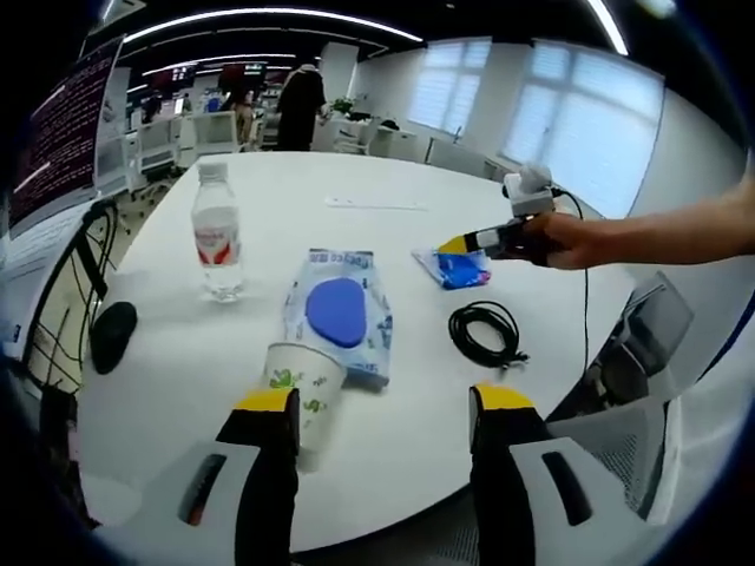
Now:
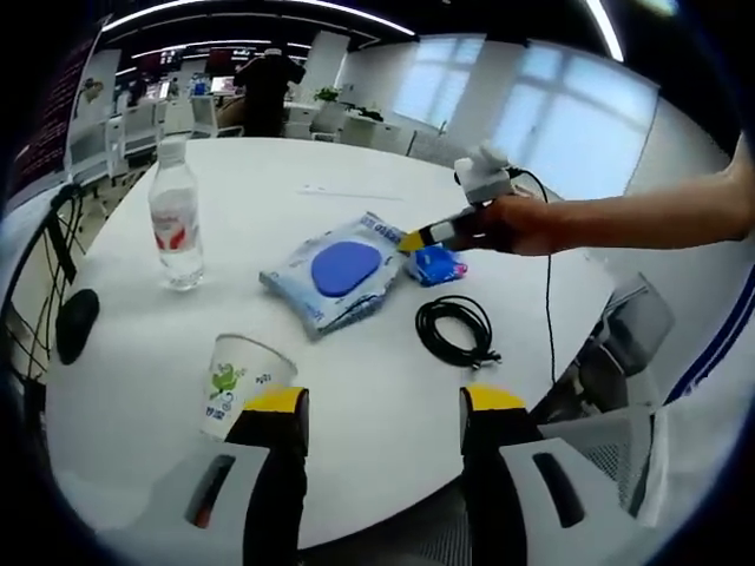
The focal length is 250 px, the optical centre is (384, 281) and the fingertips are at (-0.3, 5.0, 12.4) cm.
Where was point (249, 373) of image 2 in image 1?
[306, 377]
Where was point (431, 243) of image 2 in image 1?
[474, 248]
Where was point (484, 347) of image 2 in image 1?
[512, 348]
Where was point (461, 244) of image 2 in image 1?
[502, 253]
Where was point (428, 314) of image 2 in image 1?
[460, 319]
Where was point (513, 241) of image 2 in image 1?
[549, 253]
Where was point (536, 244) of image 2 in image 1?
[572, 258]
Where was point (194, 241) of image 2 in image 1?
[237, 256]
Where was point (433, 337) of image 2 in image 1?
[465, 341]
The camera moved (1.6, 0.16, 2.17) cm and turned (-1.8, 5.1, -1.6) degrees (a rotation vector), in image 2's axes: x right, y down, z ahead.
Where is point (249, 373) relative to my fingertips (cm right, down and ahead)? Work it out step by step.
Same point in image 1: (306, 377)
Lens distortion: too large to triangulate
Estimated depth ≈ 14.6 cm
Right of the camera ≈ -9.4 cm
Down from the camera ≈ 6.4 cm
From the fingertips = (right, down, depth) - fingertips = (-9.4, 6.4, 14.6) - (-0.3, 5.0, 12.4) = (-9.1, 1.4, 2.2) cm
Would the fingertips close on that exact spot? no
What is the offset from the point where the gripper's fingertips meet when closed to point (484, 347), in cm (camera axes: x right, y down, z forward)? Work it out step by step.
Same point in image 1: (512, 348)
Lens distortion: too large to triangulate
Estimated depth ≈ 30.1 cm
Right of the camera ≈ 13.0 cm
Down from the camera ≈ 8.6 cm
From the fingertips = (right, down, depth) - fingertips = (13.0, 8.6, 30.1) - (-0.3, 5.0, 12.4) = (13.3, 3.6, 17.7) cm
Would the fingertips close on that exact spot? no
